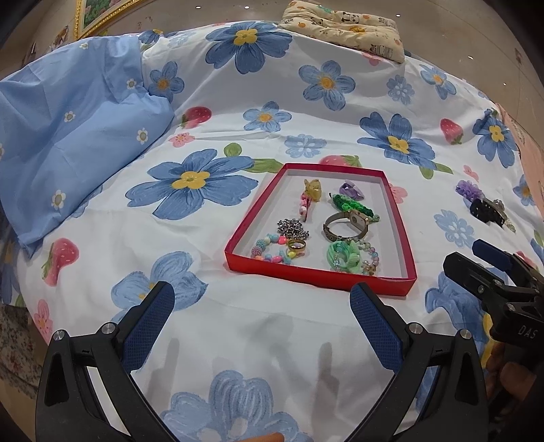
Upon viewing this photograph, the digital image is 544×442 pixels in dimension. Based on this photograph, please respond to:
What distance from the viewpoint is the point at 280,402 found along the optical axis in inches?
3.97

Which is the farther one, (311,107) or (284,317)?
(311,107)

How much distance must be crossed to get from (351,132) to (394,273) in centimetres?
49.8

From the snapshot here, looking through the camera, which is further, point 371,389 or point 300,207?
point 300,207

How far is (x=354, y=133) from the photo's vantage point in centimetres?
55.3

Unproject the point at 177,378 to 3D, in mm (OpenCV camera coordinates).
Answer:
(-59, 109, 110)

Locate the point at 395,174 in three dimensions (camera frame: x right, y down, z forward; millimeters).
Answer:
(305, -115, 404)

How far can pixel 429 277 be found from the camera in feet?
0.62

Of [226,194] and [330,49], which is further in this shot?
[330,49]

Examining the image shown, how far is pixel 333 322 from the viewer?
0.14m

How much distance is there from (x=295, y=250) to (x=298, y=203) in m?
0.12

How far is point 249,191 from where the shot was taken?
37.9 centimetres

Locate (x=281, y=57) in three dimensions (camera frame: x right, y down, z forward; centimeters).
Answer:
(5.8, -50.6, 49.0)

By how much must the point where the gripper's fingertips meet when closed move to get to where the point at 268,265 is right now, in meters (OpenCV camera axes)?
(0.006, 0.008, 0.084)

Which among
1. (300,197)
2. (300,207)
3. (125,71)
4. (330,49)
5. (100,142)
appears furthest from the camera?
(125,71)

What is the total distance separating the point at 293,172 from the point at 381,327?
0.40 m

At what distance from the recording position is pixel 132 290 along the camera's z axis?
0.657ft

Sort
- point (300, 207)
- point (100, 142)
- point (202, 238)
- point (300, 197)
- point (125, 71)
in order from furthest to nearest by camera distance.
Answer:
point (125, 71), point (100, 142), point (300, 197), point (300, 207), point (202, 238)

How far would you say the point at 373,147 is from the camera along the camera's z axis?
49.4cm

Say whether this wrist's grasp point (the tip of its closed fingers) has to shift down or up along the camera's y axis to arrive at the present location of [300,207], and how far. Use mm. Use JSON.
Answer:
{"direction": "up", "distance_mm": 59}

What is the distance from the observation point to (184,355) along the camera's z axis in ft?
0.40

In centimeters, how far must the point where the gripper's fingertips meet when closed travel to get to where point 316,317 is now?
6.0

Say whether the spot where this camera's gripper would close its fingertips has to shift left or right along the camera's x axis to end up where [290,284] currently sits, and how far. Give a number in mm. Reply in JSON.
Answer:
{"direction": "right", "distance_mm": 26}

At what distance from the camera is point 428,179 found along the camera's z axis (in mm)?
385

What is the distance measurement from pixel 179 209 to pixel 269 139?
33.4 cm

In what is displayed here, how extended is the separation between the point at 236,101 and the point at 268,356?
26.85 inches

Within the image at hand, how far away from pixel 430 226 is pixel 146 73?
98.3 centimetres
